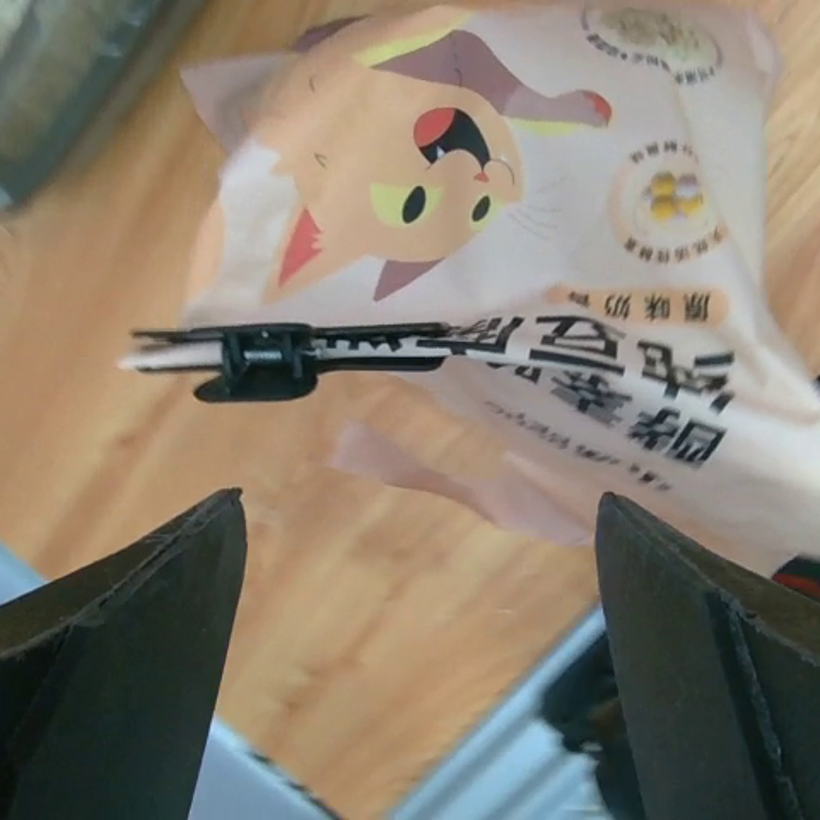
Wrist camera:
Operator: Tool tip moves 280 millimeters along its heading. Still short of the pinkish-cream litter bag at (494,169) afterwards? Reply YES or NO.
Robot: NO
Operator: Relative to my fingertips, how far to the side is the pinkish-cream litter bag at (494,169) (mm)?
Robot: right by 23 millimeters
